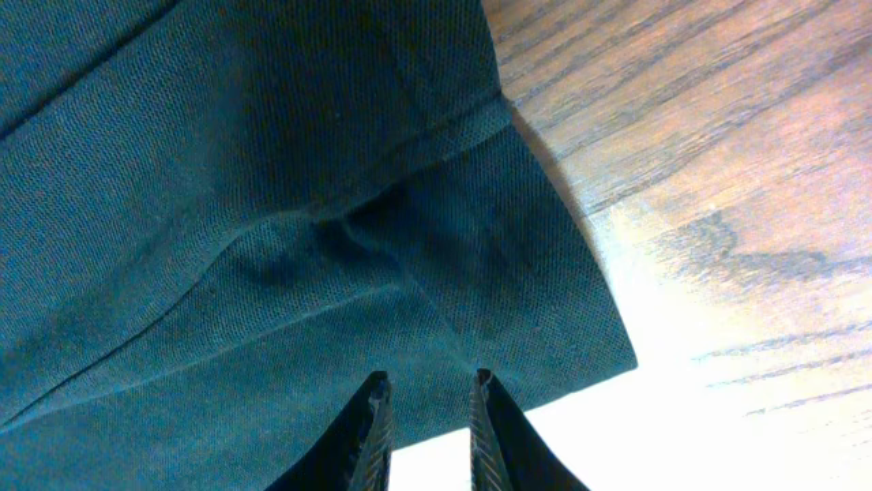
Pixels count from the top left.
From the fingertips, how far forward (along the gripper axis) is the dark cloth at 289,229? About 0.032 m along the axis.
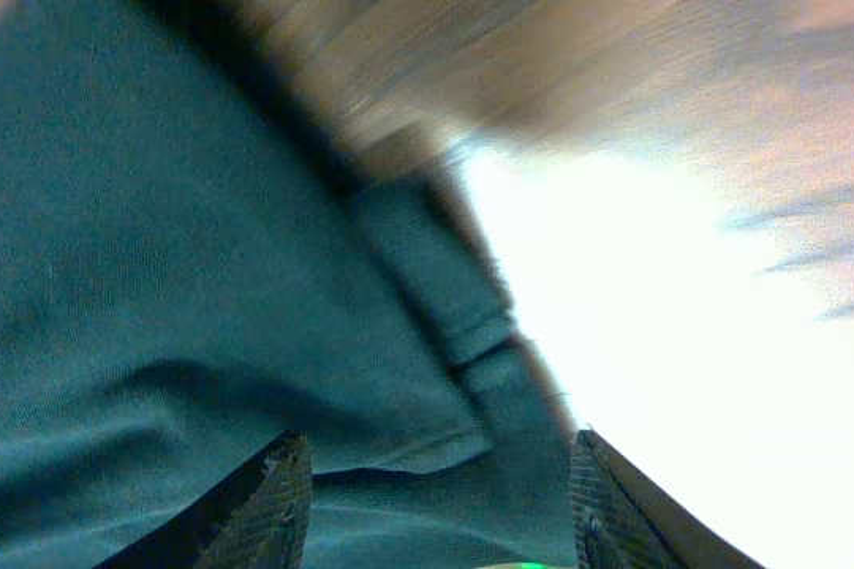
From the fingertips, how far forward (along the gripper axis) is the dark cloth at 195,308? About 0.046 m along the axis.
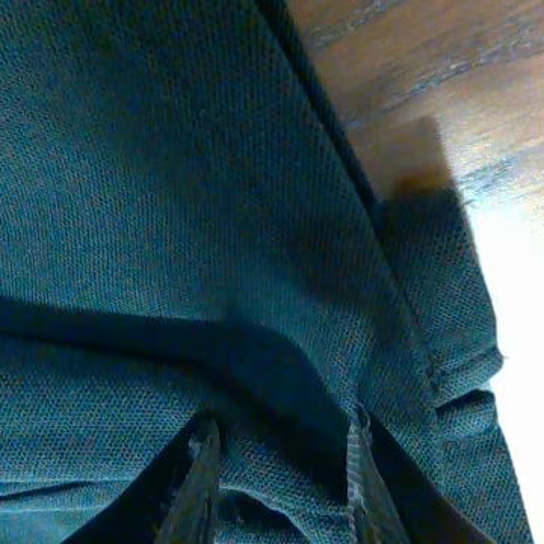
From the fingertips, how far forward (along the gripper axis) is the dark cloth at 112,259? About 0.020 m along the axis.
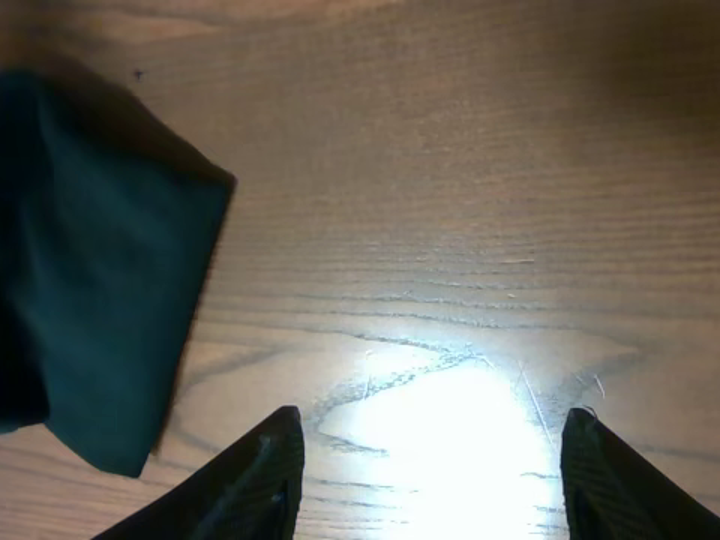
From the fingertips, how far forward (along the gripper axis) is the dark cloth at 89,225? About 0.189 m along the axis.
